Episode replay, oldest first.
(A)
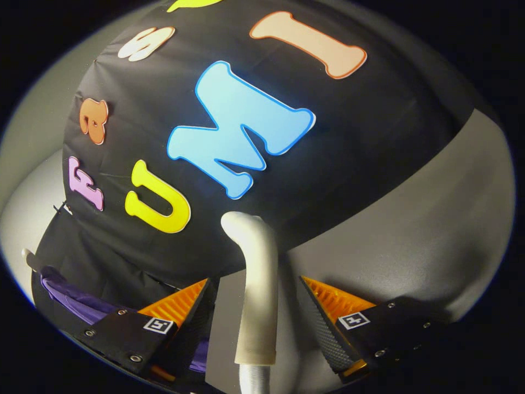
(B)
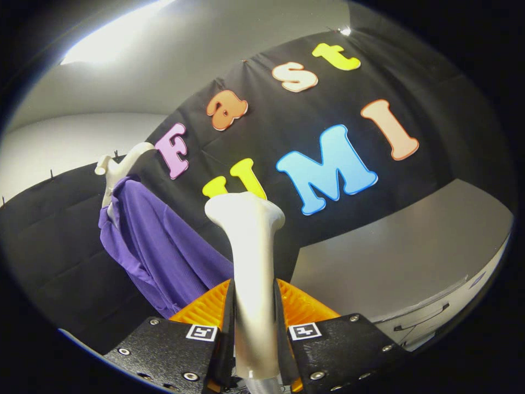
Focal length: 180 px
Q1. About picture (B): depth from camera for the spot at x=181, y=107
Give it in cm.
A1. Along the camera's viewing axis, the spot at x=181, y=107 is 86.5 centimetres out.

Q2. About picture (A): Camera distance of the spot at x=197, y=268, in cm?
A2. The camera sees the spot at x=197, y=268 at a depth of 72.6 centimetres.

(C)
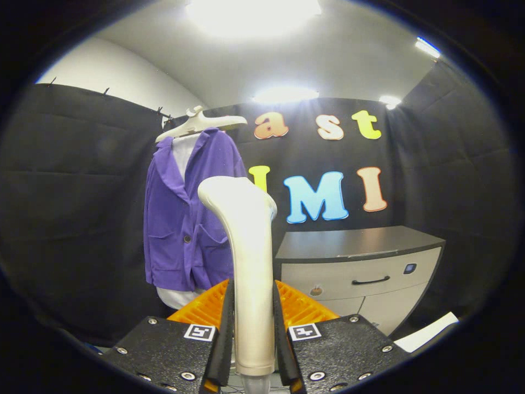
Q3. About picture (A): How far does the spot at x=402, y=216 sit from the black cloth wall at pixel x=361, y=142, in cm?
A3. The straight-line distance between the black cloth wall at pixel x=361, y=142 and the spot at x=402, y=216 is 33.0 centimetres.

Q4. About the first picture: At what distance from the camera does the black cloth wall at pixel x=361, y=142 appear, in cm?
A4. The distance between the lens and the black cloth wall at pixel x=361, y=142 is 38.7 centimetres.

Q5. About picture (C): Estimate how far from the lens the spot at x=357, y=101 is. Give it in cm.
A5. The camera sees the spot at x=357, y=101 at a depth of 103.0 centimetres.

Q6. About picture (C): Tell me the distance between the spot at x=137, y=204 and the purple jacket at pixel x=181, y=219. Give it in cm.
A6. The distance from the spot at x=137, y=204 to the purple jacket at pixel x=181, y=219 is 73.6 centimetres.

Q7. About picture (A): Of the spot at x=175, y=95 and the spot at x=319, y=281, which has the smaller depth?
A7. Of the spot at x=175, y=95 and the spot at x=319, y=281, the shallower in depth is the spot at x=319, y=281.

